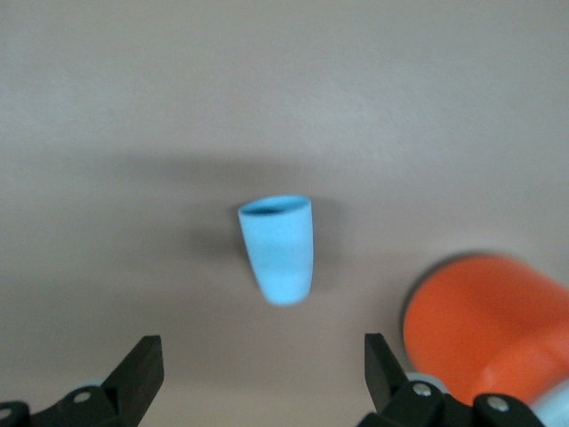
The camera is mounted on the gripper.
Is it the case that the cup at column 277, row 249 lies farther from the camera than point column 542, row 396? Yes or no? yes
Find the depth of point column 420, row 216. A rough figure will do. about 38cm
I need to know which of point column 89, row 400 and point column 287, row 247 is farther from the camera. point column 287, row 247
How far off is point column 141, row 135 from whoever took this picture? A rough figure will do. about 37cm
